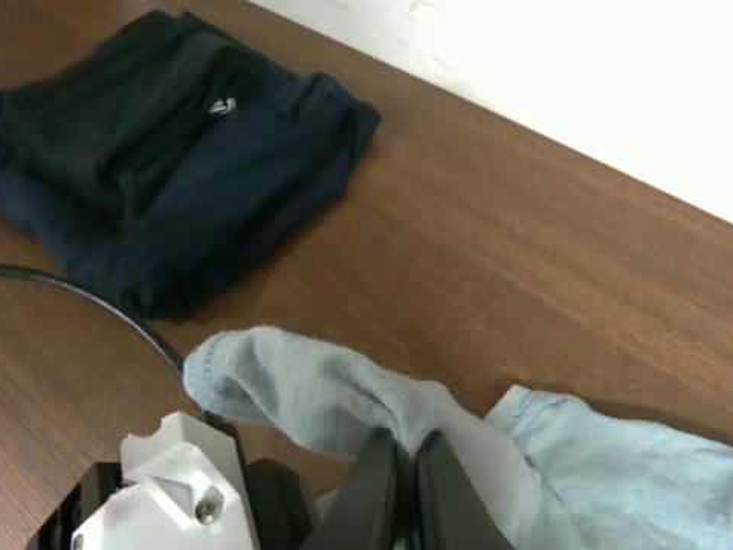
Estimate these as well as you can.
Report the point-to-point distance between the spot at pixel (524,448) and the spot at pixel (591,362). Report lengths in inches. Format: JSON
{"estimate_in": 2.9}
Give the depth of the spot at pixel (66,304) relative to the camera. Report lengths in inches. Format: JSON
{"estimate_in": 14.4}
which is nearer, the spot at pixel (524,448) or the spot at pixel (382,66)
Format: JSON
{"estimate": "spot at pixel (524,448)"}
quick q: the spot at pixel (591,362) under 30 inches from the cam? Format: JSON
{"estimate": true}
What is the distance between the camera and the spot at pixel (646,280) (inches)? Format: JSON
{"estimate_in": 13.3}
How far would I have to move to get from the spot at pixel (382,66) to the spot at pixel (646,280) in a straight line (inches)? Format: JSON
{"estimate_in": 12.7}
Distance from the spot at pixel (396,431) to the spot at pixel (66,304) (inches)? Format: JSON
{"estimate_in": 13.7}
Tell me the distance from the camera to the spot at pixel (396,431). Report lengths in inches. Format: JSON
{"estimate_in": 3.6}
